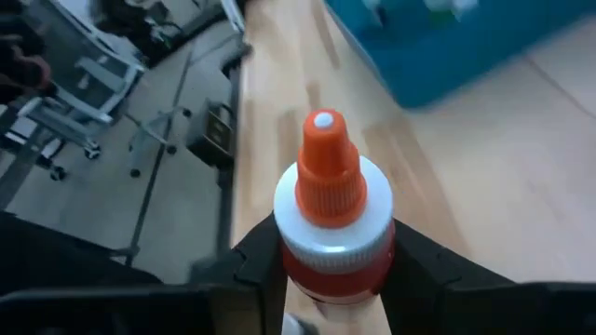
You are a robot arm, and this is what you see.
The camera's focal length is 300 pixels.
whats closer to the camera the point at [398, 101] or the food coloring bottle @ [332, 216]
food coloring bottle @ [332, 216]
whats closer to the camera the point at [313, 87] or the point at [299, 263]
point at [299, 263]
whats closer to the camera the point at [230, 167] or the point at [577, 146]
point at [577, 146]
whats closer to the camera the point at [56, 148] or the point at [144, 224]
point at [144, 224]
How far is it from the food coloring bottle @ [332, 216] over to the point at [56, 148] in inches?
172.2
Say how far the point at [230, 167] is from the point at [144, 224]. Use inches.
72.5
